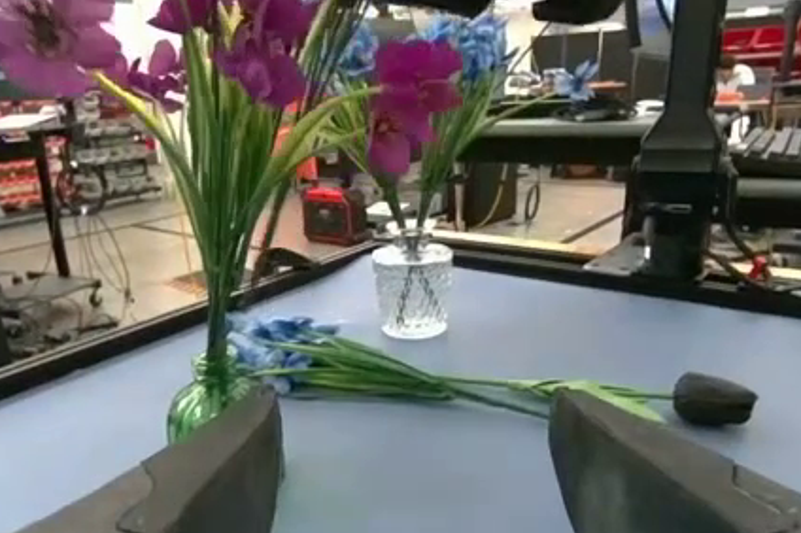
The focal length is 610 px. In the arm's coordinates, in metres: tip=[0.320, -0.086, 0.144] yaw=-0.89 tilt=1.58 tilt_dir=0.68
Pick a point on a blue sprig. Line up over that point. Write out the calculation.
Blue sprig: pixel (318, 356)
Spot straight below the gripper: below the image
Error right in the image ~ -0.044 m
Error up in the image ~ 0.333 m
Image right, in the arm's axes = (cos(yaw), sin(yaw)) = (cos(-0.89), sin(-0.89)) = (0.629, -0.777)
Image up, in the arm's axes = (-sin(yaw), cos(yaw)) = (0.777, 0.629)
Move = error right * image right + error up * image up = -0.044 * (0.629, -0.777) + 0.333 * (0.777, 0.629) = (0.231, 0.244) m
New position = tip + move = (0.320, -0.086) + (0.231, 0.244) = (0.551, 0.158) m
Length of the move = sqrt(0.231**2 + 0.244**2) = 0.336 m
Lined up before moving (within 0.02 m)? 0.336 >= 0.02, so no
